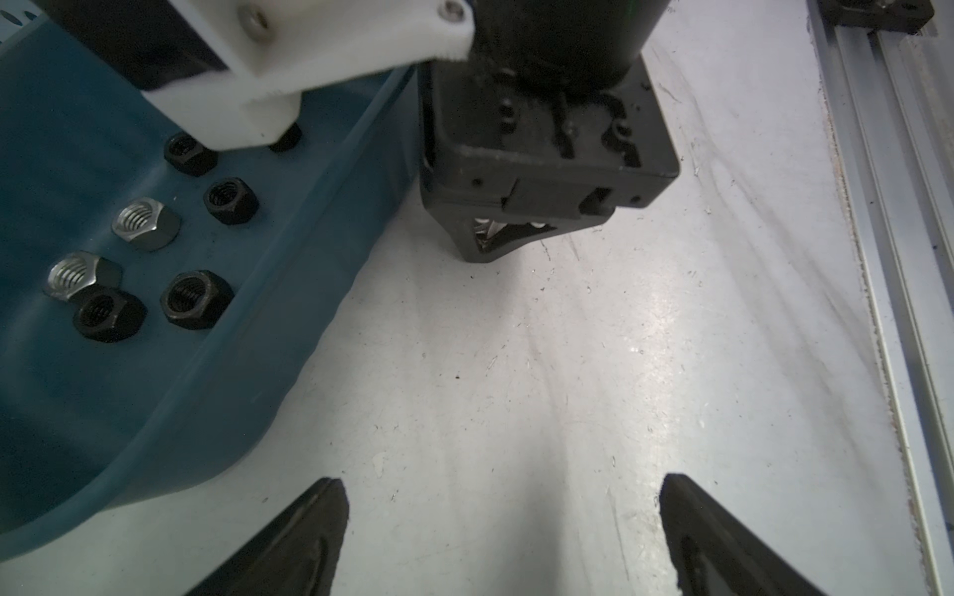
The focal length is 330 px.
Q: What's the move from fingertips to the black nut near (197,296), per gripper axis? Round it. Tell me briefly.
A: Looks like 14 cm left, 2 cm up and 8 cm forward.
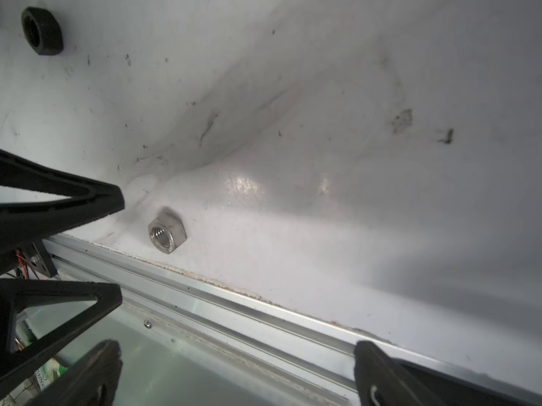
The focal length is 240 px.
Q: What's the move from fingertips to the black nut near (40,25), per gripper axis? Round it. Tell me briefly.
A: Looks like 12 cm left, 12 cm up and 11 cm forward.
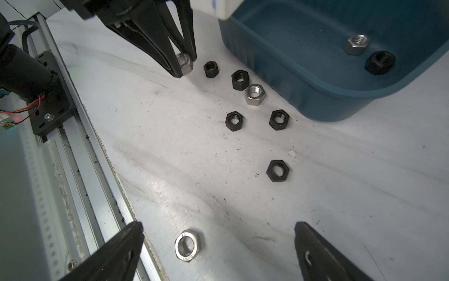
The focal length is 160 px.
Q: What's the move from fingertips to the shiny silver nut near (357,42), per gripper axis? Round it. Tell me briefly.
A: Looks like 18 cm right, 10 cm up and 18 cm forward.
